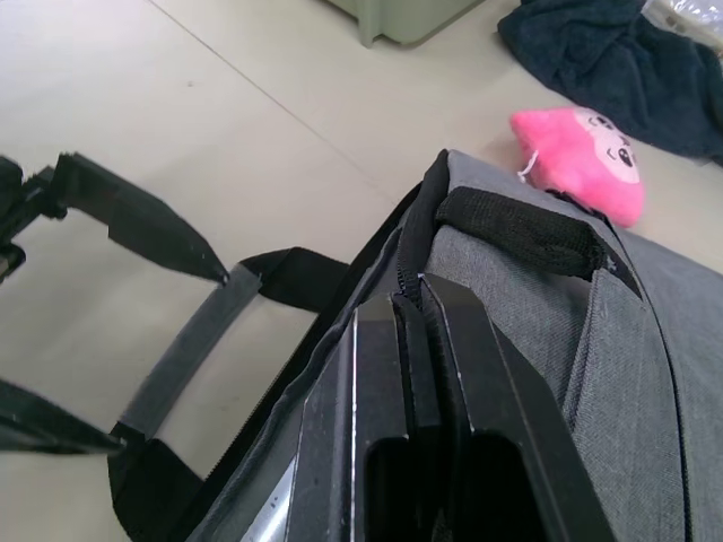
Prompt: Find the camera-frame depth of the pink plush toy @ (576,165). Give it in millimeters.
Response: 279 mm

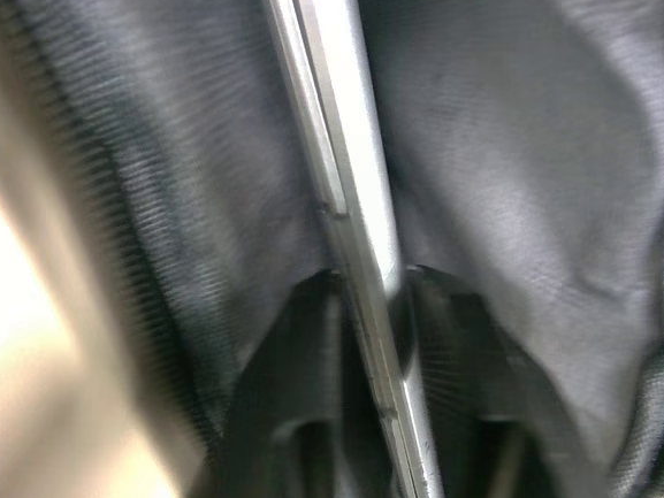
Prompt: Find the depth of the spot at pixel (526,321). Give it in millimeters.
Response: 97 mm

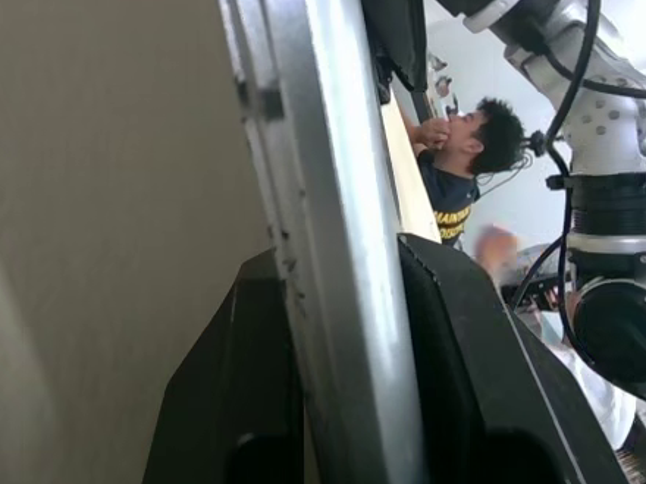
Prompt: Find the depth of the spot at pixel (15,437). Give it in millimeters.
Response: 80 mm

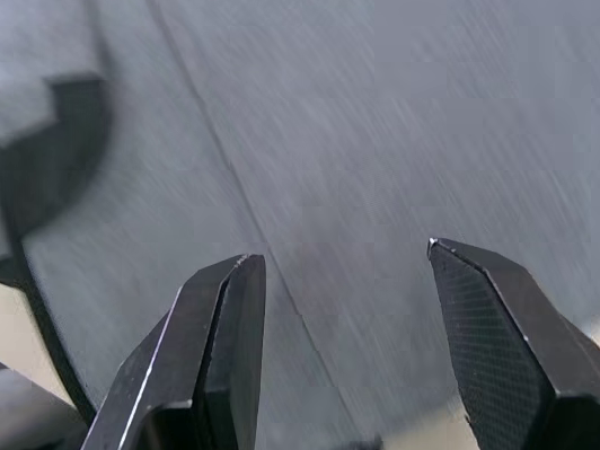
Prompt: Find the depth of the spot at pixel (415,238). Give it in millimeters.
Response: 116 mm

